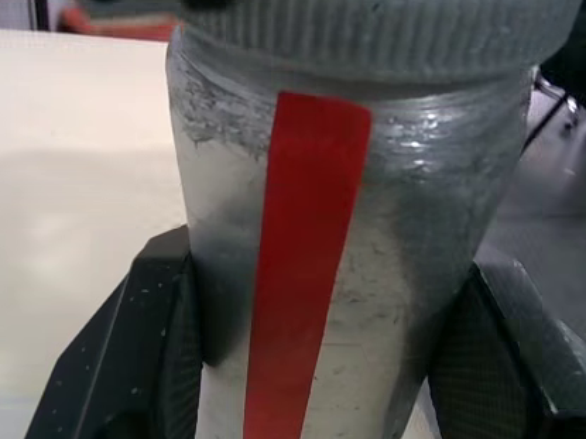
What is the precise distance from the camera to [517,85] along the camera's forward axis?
0.061m

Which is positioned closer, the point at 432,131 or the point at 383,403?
the point at 432,131

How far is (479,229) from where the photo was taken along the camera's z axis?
69 mm

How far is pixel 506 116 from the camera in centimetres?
6.1

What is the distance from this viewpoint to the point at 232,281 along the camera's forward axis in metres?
0.070

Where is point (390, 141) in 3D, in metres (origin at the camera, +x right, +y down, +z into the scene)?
(0.010, -0.008, 0.057)

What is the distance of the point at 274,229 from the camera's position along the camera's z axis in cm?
6.2

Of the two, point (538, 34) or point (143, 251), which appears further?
point (143, 251)

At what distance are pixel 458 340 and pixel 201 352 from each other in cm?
3.7

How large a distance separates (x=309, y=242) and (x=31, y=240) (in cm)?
29.4

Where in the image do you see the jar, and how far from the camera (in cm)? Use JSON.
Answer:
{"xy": [307, 292], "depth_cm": 6.6}

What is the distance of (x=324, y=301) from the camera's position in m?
0.067

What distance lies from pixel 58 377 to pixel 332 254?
34mm

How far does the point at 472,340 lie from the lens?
2.90 inches

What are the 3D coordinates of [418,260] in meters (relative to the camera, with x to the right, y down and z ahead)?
(0.014, 0.005, 0.065)

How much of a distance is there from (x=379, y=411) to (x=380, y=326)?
20mm

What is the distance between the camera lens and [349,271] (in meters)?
0.064
